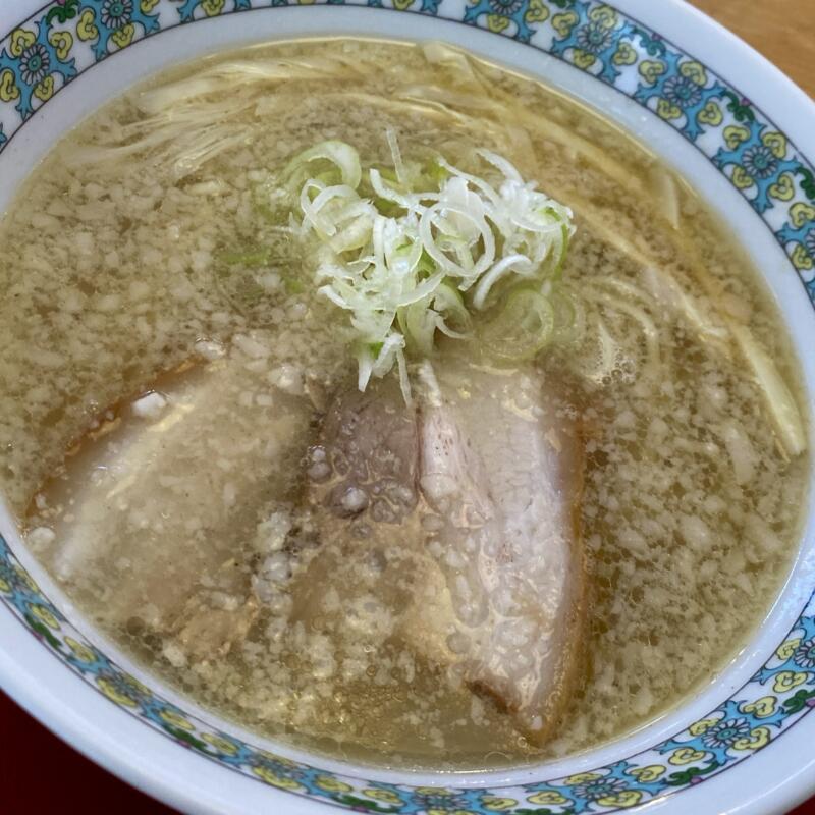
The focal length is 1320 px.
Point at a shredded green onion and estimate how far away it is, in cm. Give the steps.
Position in the image: (430, 251)
Opposite edges: (281, 187), (550, 285)
Apparent size = sqrt((550 - 281)^2 + (285 - 187)^2) = 286 px
True size: about 6.4 cm
Distance from the camera = focal length * true size / apparent size = 1320 * 6.4 / 286 = 29.5 cm
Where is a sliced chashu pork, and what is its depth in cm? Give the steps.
Position in the image: (457, 530)
Opposite edges: (387, 383), (546, 728)
Apparent size = sqrt((546 - 387)^2 + (728 - 383)^2) = 380 px
True size: about 8.0 cm
Distance from the camera = focal length * true size / apparent size = 1320 * 8.0 / 380 = 27.8 cm
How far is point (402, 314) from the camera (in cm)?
28.9
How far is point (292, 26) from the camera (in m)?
0.339
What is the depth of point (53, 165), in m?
0.300
